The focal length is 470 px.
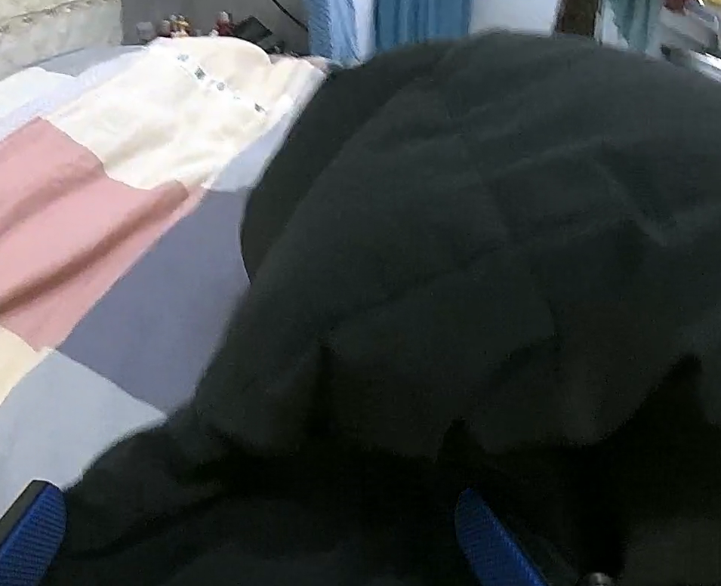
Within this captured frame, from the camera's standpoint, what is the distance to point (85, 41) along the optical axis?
64.6 centimetres

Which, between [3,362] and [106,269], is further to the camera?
[106,269]

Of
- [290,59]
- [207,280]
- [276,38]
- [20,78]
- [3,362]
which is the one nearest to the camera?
[3,362]

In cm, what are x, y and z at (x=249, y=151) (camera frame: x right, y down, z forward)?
(-8.9, -12.2, 37.2)

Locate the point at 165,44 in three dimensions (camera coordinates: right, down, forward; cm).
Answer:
(-21.2, -30.7, 46.3)

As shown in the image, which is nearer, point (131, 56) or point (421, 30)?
point (131, 56)

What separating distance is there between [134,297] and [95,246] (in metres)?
0.06

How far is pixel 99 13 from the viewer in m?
0.66

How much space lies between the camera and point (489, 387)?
3.03 inches

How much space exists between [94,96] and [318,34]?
57.2 centimetres

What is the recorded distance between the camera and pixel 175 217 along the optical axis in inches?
11.40

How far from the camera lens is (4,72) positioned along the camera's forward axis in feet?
1.56

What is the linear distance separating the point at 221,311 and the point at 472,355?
0.17 m

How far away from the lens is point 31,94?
0.33 m

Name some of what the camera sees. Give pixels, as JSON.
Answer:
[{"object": "large black padded jacket", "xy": [528, 275]}]

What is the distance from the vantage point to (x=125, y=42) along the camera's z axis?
808mm

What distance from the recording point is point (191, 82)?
440 mm

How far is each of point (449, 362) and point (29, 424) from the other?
15.9cm
